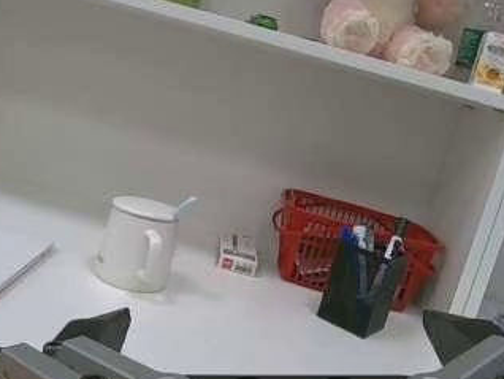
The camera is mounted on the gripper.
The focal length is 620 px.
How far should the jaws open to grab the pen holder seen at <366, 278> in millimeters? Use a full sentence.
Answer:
The true width of the pen holder seen at <366, 278> is 83 millimetres.
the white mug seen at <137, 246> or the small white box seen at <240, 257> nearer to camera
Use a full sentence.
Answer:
Depth-wise, of the white mug seen at <137, 246> and the small white box seen at <240, 257>, the nearer is the white mug.
